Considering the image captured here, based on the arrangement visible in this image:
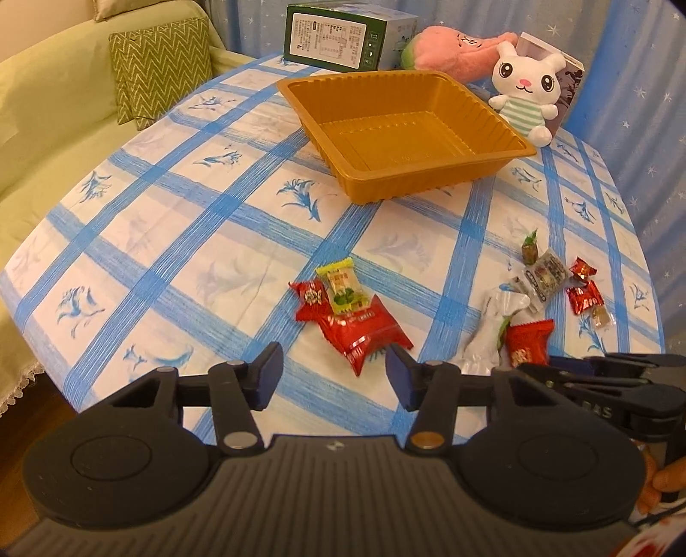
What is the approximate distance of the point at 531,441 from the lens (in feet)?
0.17

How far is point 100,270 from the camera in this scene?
0.806 ft

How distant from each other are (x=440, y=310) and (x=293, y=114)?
335 mm

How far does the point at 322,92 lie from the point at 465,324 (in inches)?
12.92

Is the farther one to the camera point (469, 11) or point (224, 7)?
point (224, 7)

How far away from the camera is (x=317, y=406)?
209 millimetres

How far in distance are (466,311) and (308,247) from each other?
15.3cm

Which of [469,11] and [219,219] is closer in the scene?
[219,219]

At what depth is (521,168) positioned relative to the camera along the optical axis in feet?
1.35

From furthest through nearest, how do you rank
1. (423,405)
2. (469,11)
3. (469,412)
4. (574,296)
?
(469,11), (574,296), (469,412), (423,405)

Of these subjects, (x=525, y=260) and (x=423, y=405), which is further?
(x=525, y=260)

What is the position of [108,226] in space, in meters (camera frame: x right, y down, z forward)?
(-0.238, -0.047, 0.274)

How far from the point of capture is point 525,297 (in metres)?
0.25

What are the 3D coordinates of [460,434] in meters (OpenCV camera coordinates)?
(0.093, 0.120, 0.200)

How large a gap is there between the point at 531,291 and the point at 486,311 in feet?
0.19

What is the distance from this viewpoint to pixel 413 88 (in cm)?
41.7

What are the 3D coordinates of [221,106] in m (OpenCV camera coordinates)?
(-0.172, -0.251, 0.420)

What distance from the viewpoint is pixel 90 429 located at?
5.1cm

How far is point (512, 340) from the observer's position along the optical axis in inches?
9.26

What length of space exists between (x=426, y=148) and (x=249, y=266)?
287 mm

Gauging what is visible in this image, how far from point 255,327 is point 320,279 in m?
0.07

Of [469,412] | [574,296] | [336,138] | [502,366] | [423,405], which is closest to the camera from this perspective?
[423,405]

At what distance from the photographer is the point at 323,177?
0.34 meters
